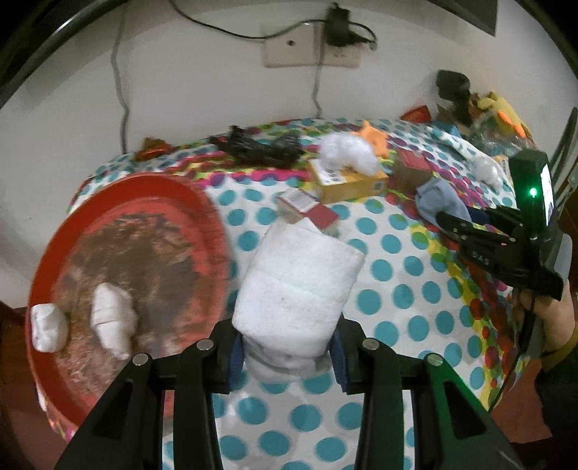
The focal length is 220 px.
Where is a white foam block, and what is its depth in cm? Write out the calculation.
Location: (299, 279)
Endpoints: (246, 273), (340, 314)
Size in the image = √((340 - 246)² + (314 - 273)²) = 103 px
Actual size ≈ 4.2 cm
Depth = focal length × actual size / size in the image = 220 × 4.2 / 103 = 9.0 cm
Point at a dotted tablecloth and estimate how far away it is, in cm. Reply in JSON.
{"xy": [397, 300], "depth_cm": 18.4}
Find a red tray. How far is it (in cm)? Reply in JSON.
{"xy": [118, 274], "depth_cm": 20.3}
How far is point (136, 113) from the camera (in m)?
0.27
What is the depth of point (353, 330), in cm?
8.7
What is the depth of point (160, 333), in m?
0.17
